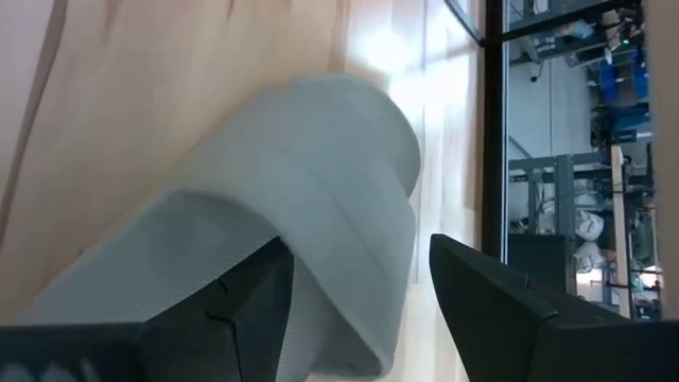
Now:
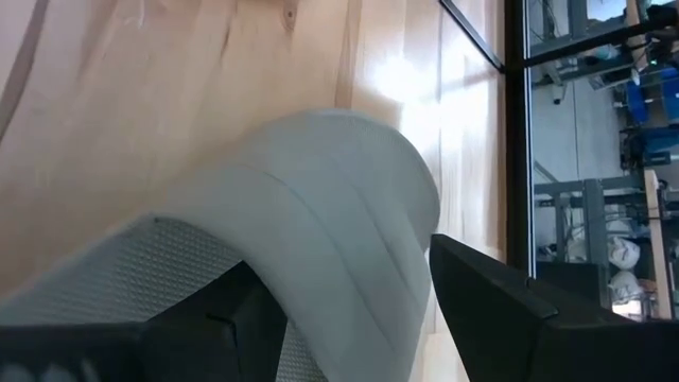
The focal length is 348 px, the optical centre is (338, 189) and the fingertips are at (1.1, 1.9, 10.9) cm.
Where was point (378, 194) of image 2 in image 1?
[371, 156]
